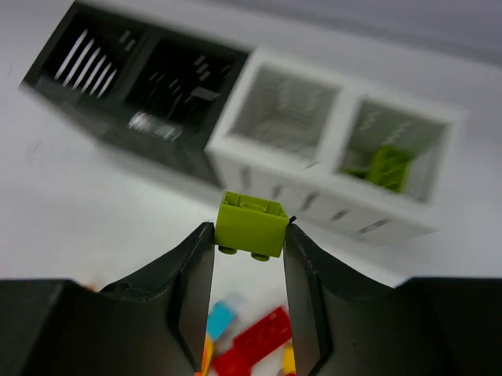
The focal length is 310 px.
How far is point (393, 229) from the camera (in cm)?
26.0
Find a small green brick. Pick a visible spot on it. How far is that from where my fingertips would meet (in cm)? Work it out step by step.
Where the fingertips would meet: pixel (248, 229), depth ≈ 14.9 cm
Small green brick: pixel (252, 223), depth ≈ 13.6 cm
Forward = object depth - fingertip depth = 13.6 - 14.9 = -1.3 cm
Right of the fingertips ≈ 0.2 cm
Down from the fingertips ≈ -0.5 cm
Distance = √(forward² + right² + down²) = √((-1.3)² + 0.2² + (-0.5)²) = 1.4 cm
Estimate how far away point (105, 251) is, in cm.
36.2
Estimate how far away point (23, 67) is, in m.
0.44
